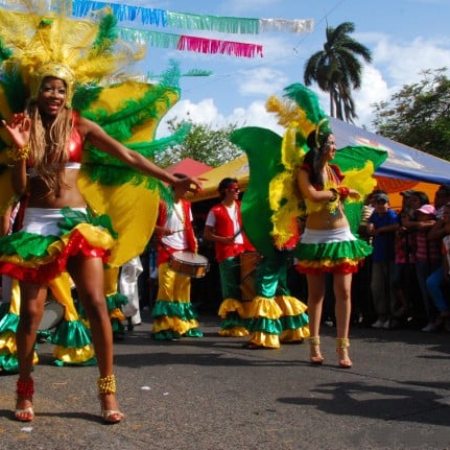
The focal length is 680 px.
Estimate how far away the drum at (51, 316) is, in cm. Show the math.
Endpoints: (50, 297), (41, 331)
Physical span ≈ 28.9 cm
Apparent span = sqrt((50 - 41)^2 + (331 - 297)^2) = 35 px
Depth = focal length * physical span / apparent span = 680 * 28.9 / 35 = 561.5 cm
